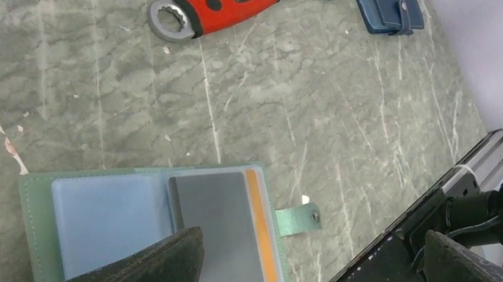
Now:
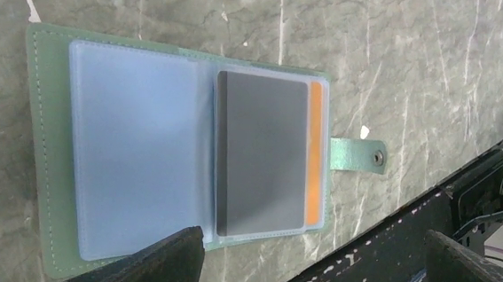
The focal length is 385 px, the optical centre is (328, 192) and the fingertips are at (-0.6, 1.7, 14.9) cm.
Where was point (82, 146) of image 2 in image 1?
[68, 256]
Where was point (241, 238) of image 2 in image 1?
out of view
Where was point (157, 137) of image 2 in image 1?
[127, 237]
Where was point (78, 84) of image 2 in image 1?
[61, 210]
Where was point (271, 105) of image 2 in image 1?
[216, 195]
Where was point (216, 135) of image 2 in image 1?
[175, 227]
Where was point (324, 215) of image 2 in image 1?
[282, 274]
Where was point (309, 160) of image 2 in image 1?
[258, 232]
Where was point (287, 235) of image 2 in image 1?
out of view
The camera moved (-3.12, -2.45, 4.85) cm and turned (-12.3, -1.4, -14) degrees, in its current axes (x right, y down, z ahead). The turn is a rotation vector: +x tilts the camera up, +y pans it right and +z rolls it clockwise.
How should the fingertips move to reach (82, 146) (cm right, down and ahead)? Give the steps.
Same point in image 1: (68, 256)
Lens distortion: small
Corrected for the turn = (68, 256) rotated by (12.3, 1.4, 14) degrees = (83, 110)
Disparity in y = 110 - 146 = -36 px
Pixels from centre = 110 - 192 = -82 px
Depth = (focal length · move down - pixels from centre · move ahead) / disparity = (385 · (-2.45) - (-82) · 4.85) / (-36) = (-943.25 - (-397.7)) / (-36) = -545.55 / (-36) = 15.2 cm
Right of the camera ≈ -9.9 cm
Down from the camera ≈ -1.8 cm
Offset = (right, down, depth) - fingertips = (-9.9, -1.8, 15.2) - (-0.6, 1.7, 14.9) = (-9.3, -3.5, 0.3) cm
Between the fingers? no
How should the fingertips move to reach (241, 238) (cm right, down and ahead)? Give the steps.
Same point in image 1: out of view, so can't triangulate
Estimated depth ≈ 20.8 cm
Right of the camera = (x - centre x) · depth / focal length = (241 - 328) · 20.8 / 385 = -4.7 cm
Down from the camera = (y - centre y) · depth / focal length = (238 - 192) · 20.8 / 385 = 2.5 cm
Offset = (right, down, depth) - fingertips = (-4.7, 2.5, 20.8) - (-0.6, 1.7, 14.9) = (-4.1, 0.8, 5.9) cm
Between the fingers? no
